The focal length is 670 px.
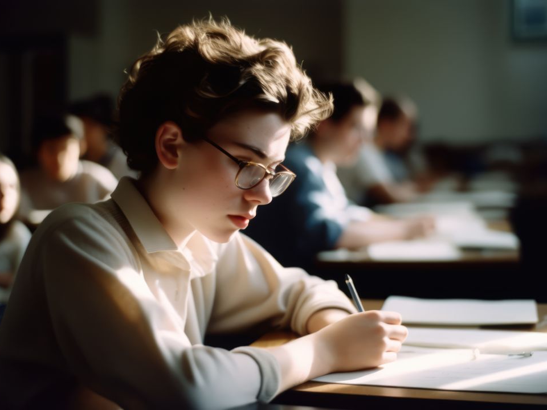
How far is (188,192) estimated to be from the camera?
1028 mm

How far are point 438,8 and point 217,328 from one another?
21.3ft

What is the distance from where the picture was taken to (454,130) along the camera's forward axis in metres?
7.20

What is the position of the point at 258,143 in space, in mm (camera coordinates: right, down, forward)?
(-22, -94, 1018)

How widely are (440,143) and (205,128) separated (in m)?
6.36

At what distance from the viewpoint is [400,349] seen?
1144mm

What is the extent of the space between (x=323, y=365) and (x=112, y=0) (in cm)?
770

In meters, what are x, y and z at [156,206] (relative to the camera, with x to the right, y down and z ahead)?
(-0.19, 0.00, 1.10)

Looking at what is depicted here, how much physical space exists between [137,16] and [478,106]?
4227 mm

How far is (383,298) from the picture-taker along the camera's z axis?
2.23 m

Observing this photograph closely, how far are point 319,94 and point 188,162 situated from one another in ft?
1.12

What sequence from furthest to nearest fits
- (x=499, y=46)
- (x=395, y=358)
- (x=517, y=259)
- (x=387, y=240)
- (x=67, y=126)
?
1. (x=499, y=46)
2. (x=67, y=126)
3. (x=387, y=240)
4. (x=517, y=259)
5. (x=395, y=358)

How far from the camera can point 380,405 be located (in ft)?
2.98

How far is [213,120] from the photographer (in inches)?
39.4

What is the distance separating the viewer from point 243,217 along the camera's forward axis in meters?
1.05

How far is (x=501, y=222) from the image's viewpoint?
123 inches

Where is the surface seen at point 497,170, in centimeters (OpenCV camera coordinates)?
(223, -34, 669)

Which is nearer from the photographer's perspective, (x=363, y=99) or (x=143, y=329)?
(x=143, y=329)

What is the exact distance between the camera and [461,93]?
7.15 metres

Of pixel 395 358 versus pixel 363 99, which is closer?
pixel 395 358

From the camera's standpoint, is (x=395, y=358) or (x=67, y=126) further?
(x=67, y=126)

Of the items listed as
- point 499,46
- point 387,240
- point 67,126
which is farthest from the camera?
point 499,46

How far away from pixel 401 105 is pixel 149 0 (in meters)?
4.37
